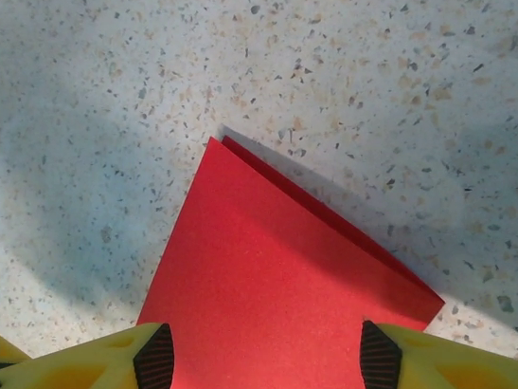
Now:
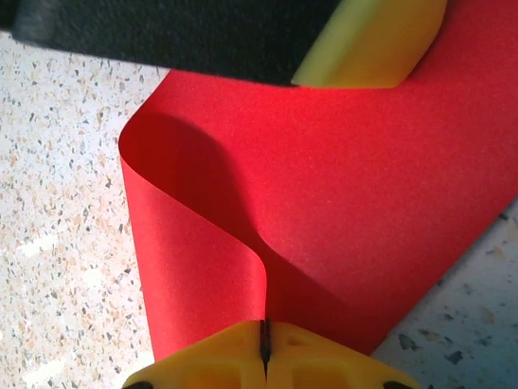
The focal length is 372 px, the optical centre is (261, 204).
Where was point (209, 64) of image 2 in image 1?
moved
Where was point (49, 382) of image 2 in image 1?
out of view
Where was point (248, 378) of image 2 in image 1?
on the gripper
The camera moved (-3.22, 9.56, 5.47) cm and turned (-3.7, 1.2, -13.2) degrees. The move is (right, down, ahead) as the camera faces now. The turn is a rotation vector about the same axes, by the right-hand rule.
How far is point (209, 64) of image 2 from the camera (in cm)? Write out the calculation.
Match in image 1: it moved, so can't triangulate
Estimated depth ~ 4.8 cm
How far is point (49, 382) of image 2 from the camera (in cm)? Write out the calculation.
Match in image 1: out of view, so can't triangulate
Estimated depth ~ 16.0 cm
